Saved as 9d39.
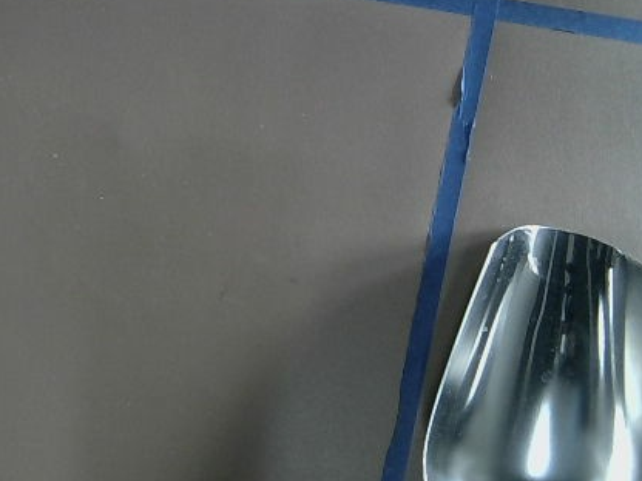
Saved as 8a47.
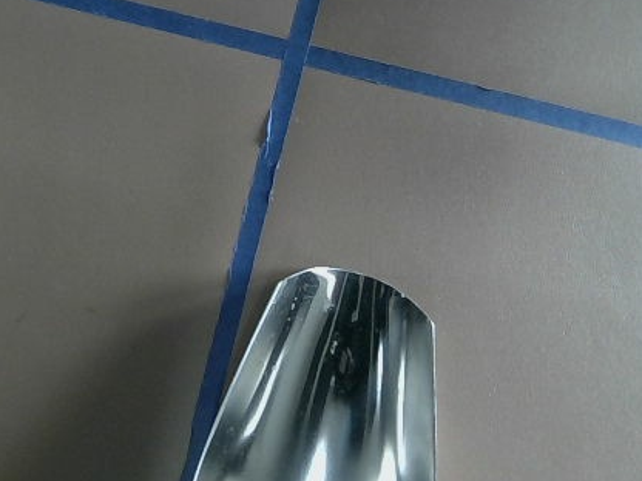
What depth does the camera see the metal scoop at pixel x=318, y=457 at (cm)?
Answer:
30
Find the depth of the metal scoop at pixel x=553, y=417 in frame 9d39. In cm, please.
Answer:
31
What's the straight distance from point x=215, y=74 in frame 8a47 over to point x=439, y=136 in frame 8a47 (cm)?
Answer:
11
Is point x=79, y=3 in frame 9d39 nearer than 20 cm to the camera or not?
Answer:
No.
